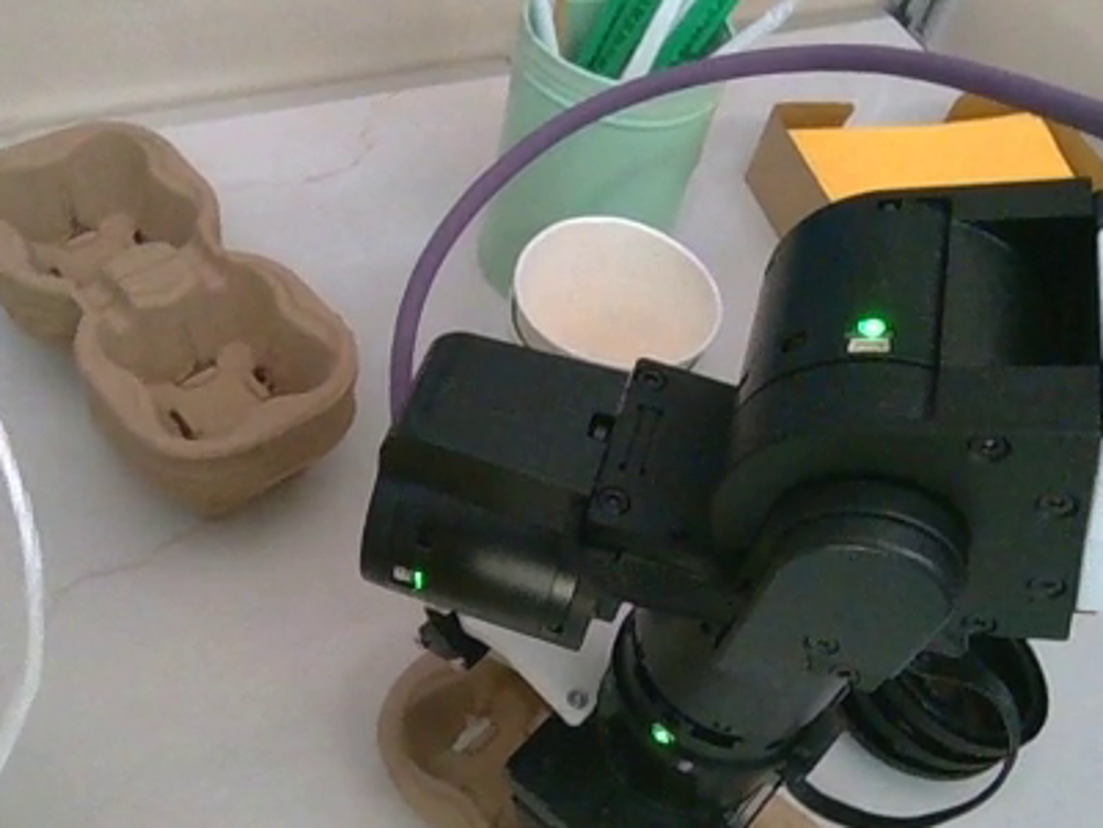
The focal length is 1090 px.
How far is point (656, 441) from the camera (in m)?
0.244
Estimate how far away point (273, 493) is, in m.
0.519
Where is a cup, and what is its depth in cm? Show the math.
Pixel: (609, 292)
Endpoints: (515, 268), (719, 316)
Span in pixels = √((719 − 515)² + (316 − 268)²) = 210 px
True span ≈ 8.8 cm
Depth = focal length × true span ÷ span in pixels = 1090 × 8.8 ÷ 210 = 45.7 cm
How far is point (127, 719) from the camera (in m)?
0.447
